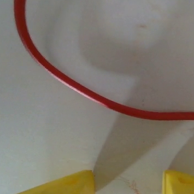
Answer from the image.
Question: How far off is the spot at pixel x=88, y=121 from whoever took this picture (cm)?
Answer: around 8.8 cm

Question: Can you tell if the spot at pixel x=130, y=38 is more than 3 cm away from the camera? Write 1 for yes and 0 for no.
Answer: 1

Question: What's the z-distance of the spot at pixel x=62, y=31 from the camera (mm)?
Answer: around 82 mm

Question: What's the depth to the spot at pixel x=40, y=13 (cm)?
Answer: around 8.2 cm

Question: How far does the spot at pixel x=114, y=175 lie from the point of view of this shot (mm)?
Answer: around 92 mm

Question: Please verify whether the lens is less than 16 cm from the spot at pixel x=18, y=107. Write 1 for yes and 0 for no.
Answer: 1

